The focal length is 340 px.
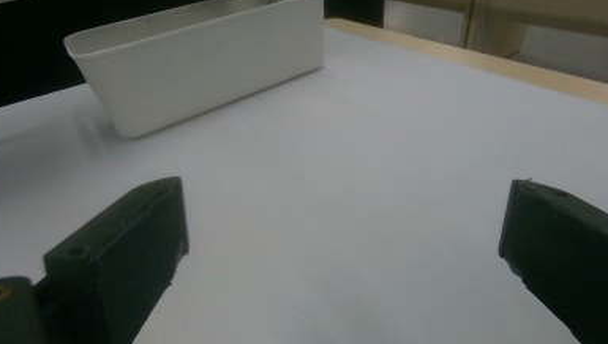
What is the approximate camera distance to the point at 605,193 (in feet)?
0.767

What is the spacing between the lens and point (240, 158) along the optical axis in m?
0.317

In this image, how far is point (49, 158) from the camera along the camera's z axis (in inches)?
13.89

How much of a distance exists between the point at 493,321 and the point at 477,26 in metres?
1.780

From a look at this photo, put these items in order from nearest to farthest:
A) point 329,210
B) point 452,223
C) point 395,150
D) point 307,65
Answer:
point 452,223 < point 329,210 < point 395,150 < point 307,65

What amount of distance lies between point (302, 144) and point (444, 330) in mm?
196

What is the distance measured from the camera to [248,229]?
24.9 centimetres

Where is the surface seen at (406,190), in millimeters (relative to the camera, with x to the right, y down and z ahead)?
(79, 14, 261)

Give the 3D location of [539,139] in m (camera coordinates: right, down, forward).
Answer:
(0.203, -0.028, 0.289)

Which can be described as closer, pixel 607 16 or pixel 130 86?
pixel 130 86

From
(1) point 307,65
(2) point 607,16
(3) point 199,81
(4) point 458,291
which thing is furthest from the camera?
(2) point 607,16

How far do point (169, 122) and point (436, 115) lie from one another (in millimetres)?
277

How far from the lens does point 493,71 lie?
43.1 centimetres

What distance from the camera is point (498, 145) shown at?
0.289 metres

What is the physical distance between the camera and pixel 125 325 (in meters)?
0.067

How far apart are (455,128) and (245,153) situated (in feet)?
0.647

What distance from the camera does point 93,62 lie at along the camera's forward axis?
1.009 ft

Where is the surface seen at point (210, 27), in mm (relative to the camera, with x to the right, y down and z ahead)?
(-93, -145, 343)

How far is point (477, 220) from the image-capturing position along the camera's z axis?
0.759ft

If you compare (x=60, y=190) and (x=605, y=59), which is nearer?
(x=60, y=190)

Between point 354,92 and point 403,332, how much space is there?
10.88 inches

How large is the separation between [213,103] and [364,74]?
0.185m

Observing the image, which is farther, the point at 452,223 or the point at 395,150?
the point at 395,150
